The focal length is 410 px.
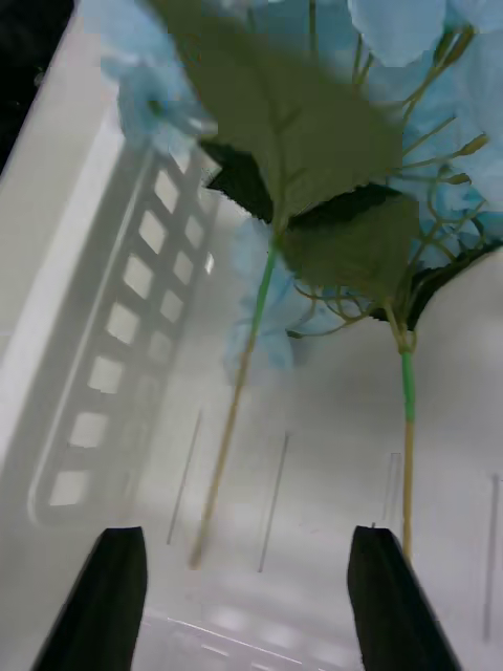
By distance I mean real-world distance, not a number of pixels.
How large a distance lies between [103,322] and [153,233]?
5.7cm

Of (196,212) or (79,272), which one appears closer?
(79,272)

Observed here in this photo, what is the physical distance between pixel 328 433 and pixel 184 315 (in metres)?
0.11

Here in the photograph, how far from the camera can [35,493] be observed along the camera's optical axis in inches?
6.30

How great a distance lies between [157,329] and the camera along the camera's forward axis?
232mm

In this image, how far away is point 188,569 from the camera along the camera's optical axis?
219 millimetres

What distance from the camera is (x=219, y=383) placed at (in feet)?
0.81

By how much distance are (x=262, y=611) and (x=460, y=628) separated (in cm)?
9.5

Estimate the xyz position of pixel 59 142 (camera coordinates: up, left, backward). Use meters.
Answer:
(0.164, 0.161, -0.345)

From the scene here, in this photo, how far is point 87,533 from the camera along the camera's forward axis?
19.9 cm

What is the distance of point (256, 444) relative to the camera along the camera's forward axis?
234 mm

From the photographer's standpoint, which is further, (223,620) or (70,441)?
(223,620)

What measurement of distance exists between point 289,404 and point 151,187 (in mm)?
139

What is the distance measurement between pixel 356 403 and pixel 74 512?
153 mm

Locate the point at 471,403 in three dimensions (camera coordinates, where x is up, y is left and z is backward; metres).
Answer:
(-0.037, -0.120, -0.222)

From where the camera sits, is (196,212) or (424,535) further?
(196,212)

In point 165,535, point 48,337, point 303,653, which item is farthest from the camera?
point 165,535

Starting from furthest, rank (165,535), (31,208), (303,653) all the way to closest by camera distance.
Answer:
(31,208) → (165,535) → (303,653)

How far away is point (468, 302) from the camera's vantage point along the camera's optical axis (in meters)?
0.24

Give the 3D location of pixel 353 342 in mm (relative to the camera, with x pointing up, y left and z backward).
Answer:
(-4, -61, -243)

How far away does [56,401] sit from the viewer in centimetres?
16.4

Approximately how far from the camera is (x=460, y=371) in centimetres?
22.7

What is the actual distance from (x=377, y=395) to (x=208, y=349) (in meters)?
0.10
